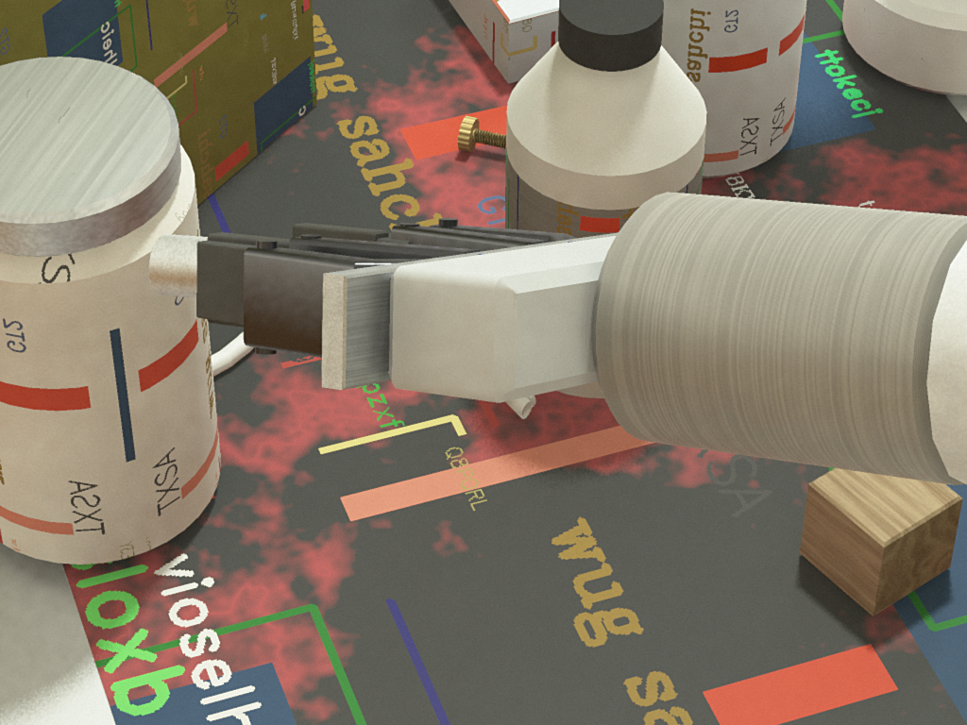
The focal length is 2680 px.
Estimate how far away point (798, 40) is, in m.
0.887
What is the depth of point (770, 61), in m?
0.877
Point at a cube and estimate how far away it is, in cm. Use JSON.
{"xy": [879, 533], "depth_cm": 75.1}
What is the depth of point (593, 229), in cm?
78.6
